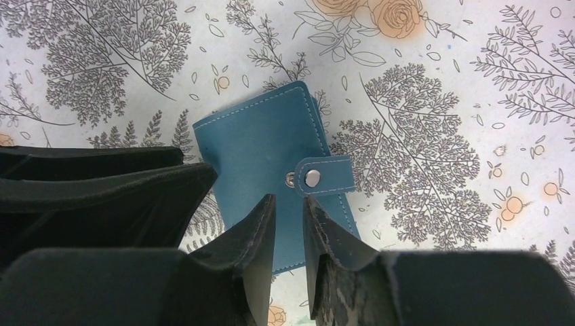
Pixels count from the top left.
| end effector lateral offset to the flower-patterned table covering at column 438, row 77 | 9 centimetres right. |
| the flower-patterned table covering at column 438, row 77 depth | 18 centimetres. |
